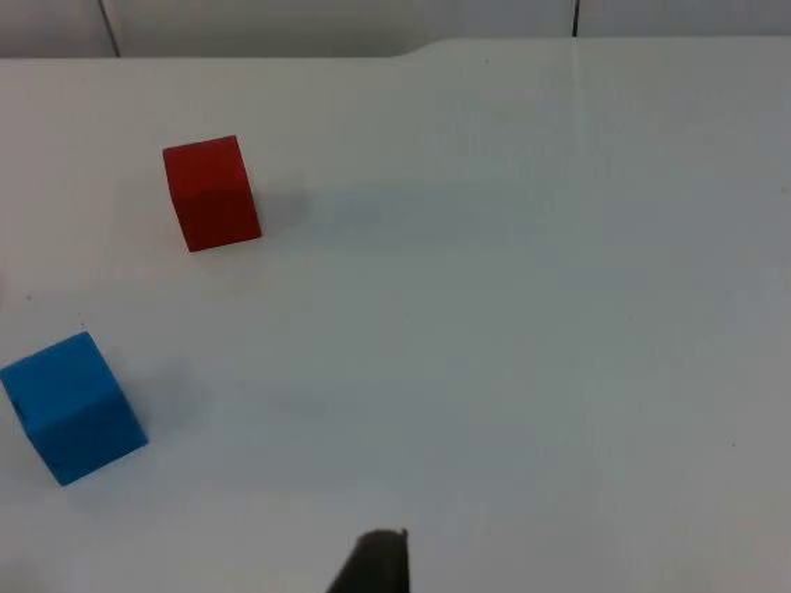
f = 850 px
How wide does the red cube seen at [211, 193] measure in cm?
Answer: Maybe 4.8 cm.
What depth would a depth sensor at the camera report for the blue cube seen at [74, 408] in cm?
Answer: Close to 42.8 cm.
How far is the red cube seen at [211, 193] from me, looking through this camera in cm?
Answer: The camera is 53.6 cm from the red cube seen at [211, 193].
